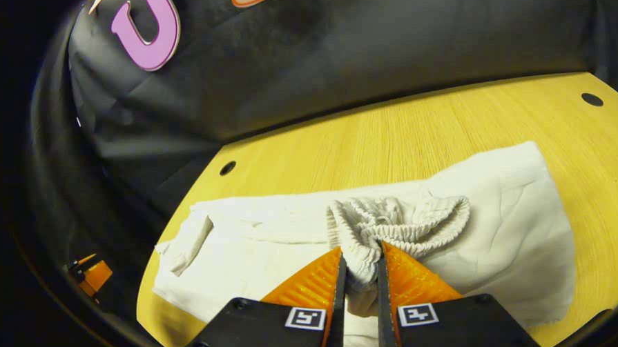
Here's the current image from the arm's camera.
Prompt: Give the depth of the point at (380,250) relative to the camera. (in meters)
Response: 0.126 m

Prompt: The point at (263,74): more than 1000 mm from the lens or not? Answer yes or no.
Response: no

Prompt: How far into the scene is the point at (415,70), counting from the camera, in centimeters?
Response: 37.4 cm

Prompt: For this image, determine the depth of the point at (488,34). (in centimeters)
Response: 24.8 cm

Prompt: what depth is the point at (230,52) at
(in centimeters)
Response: 43.3 cm

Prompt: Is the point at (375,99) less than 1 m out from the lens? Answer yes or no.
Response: yes

